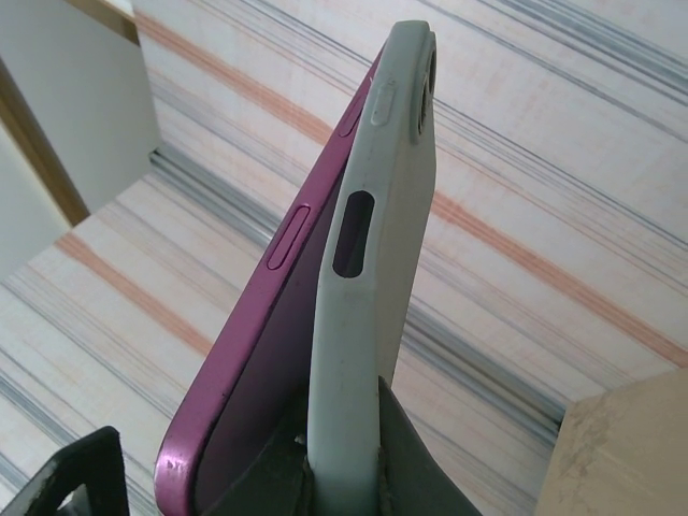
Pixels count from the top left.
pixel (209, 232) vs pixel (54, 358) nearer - pixel (54, 358)
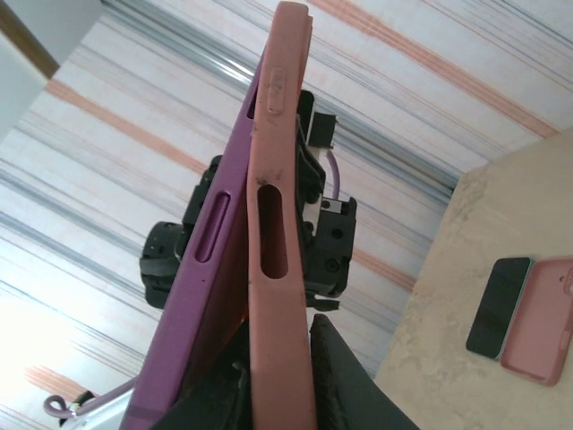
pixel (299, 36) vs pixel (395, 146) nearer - pixel (299, 36)
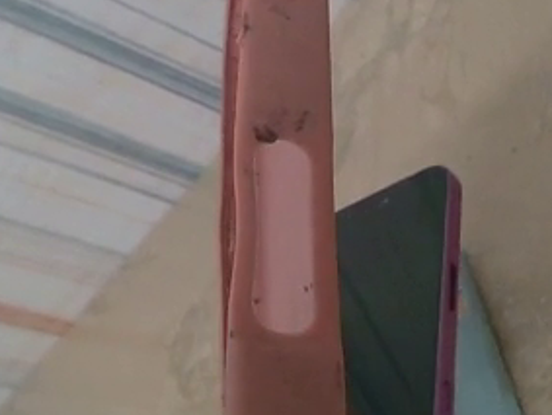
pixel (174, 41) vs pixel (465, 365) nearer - pixel (465, 365)
